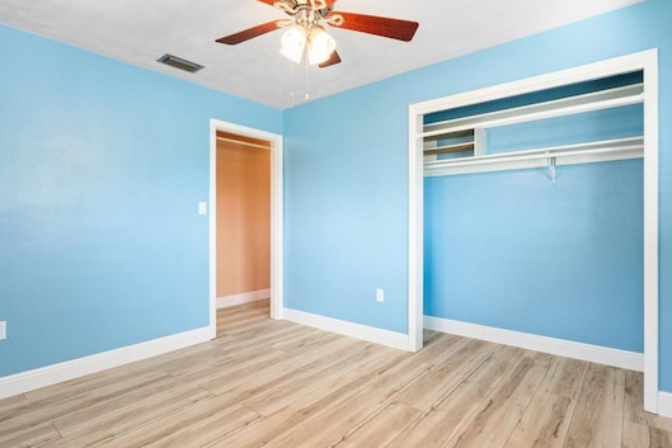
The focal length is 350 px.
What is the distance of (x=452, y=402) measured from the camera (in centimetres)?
227

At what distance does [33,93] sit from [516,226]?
404cm

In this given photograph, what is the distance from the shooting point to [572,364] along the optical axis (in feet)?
9.10

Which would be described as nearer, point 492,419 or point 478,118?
point 492,419

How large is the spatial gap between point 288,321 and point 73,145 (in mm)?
2692

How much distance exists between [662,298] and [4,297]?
4242 mm

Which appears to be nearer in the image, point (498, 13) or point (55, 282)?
point (498, 13)

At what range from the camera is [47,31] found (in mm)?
2546

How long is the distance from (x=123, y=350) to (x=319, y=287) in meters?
1.87

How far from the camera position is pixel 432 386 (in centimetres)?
250

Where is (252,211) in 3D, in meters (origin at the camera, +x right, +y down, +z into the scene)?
(-1.24, -0.19, 5.26)

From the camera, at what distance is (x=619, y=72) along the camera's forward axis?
2161 mm

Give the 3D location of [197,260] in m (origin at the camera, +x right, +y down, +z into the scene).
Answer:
(-1.36, 0.36, 3.53)

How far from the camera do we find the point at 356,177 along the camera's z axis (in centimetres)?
361

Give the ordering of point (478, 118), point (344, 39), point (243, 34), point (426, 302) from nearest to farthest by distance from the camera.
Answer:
1. point (243, 34)
2. point (344, 39)
3. point (478, 118)
4. point (426, 302)

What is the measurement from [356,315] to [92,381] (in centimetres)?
224

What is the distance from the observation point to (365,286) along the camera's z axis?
3537mm

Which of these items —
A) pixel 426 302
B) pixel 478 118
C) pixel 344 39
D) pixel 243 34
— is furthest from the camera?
pixel 426 302

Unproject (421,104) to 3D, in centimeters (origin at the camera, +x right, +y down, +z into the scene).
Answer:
(77, -107, 308)

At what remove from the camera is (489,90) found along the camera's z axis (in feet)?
8.86

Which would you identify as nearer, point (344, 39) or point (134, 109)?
point (344, 39)

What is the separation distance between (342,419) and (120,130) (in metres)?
2.85

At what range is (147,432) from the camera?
204cm
